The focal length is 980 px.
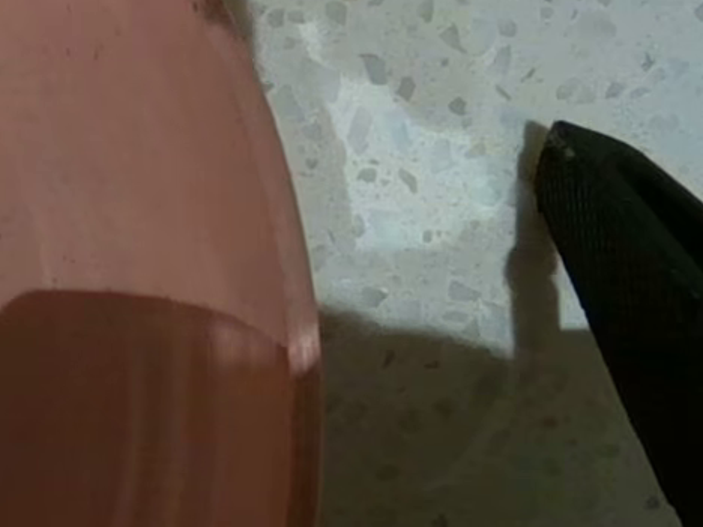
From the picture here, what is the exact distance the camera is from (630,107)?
4.96 inches

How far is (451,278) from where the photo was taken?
0.125m

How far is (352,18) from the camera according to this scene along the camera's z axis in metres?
0.124

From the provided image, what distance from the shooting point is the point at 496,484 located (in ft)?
0.411

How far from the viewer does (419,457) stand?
12.5cm

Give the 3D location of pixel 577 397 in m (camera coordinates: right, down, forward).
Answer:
(0.026, 0.016, 0.126)

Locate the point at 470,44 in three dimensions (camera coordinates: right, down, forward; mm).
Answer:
(14, -27, 125)

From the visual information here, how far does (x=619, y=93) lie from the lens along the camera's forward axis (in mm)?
126

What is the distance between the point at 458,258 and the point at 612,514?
0.035 meters

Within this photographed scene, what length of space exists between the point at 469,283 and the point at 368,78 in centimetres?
2.8

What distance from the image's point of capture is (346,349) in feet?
0.404

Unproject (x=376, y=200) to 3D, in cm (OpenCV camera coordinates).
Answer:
(0.2, -0.8, 12.4)

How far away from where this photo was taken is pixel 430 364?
125 mm

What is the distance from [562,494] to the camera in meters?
0.126

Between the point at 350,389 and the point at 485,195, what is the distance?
0.029 metres
